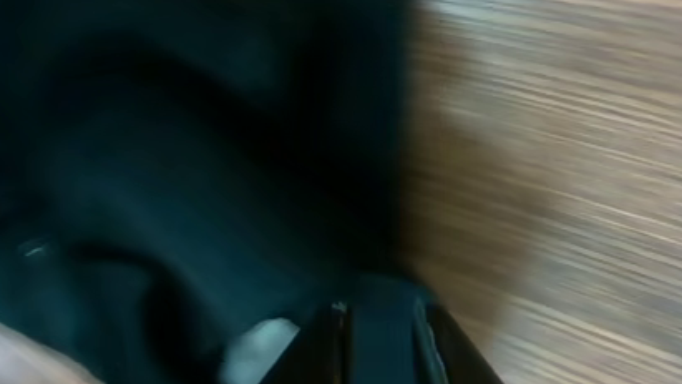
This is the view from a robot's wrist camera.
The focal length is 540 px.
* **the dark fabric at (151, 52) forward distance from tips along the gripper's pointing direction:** 9.3 centimeters
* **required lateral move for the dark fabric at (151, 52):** left
